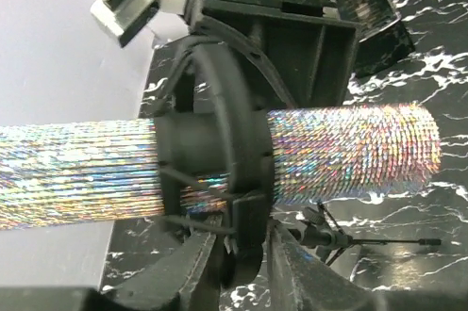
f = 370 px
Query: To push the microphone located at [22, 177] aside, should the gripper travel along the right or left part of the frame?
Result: Left.
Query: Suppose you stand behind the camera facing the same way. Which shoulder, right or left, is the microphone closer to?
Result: Left.
